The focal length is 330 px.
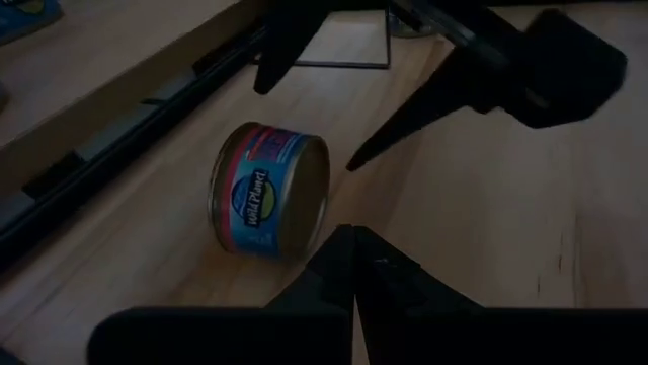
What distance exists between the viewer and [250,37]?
1.619 ft

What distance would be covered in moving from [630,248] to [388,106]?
0.726 ft

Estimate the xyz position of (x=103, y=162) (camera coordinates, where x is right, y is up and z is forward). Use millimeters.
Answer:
(-222, 23, 325)

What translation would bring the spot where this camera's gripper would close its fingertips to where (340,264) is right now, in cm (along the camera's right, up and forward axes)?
(-0.7, 0.1, -3.3)

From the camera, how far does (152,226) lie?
27.1 centimetres

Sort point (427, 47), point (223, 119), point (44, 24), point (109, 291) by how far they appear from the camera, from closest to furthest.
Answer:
point (44, 24) → point (109, 291) → point (223, 119) → point (427, 47)

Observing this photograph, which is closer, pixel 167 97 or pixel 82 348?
pixel 82 348

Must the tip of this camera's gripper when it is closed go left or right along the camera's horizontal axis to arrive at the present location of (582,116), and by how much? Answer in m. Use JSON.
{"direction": "right", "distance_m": 0.091}

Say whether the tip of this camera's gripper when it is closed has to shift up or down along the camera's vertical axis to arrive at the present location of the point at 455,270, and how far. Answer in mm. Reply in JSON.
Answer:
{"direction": "down", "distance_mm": 33}

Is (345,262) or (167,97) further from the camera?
(167,97)

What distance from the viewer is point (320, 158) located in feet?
0.718

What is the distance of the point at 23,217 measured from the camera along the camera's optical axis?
27.6 centimetres

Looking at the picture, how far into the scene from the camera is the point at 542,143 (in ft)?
0.865

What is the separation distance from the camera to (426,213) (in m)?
0.235

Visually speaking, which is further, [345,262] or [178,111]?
[178,111]

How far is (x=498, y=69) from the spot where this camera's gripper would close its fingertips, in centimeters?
9.5

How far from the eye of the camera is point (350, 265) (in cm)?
7.6

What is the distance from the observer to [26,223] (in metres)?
0.274

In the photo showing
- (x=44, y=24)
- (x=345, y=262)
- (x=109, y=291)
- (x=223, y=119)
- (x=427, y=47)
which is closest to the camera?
(x=345, y=262)

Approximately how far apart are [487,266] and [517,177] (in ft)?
0.273

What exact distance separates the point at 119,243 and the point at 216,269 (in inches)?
3.76

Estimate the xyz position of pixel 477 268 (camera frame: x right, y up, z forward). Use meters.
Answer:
(0.092, -0.050, 0.199)

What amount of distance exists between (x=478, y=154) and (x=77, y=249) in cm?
33.8

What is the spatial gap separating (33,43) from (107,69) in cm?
9.5

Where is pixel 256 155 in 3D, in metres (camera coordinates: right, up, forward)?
(-0.039, 0.017, 0.184)

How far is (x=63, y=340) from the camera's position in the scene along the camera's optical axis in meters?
0.210

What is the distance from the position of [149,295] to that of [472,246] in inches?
8.62
